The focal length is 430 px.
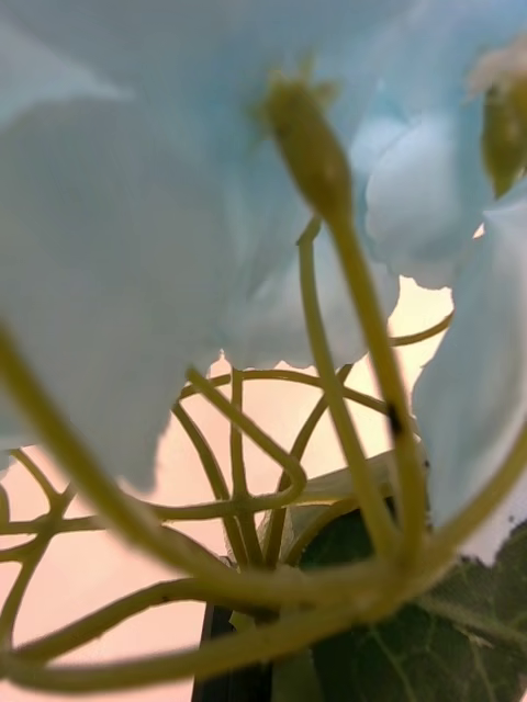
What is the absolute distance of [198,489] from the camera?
384 millimetres

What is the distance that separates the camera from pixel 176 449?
1.332 feet

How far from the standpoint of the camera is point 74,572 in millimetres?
387

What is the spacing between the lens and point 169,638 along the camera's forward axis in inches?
13.37

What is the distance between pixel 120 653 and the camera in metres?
0.347

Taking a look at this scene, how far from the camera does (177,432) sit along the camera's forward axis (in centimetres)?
41.3

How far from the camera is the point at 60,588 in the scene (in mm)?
384

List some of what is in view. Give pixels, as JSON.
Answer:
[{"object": "petals", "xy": [131, 241]}]

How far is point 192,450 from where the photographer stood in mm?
400
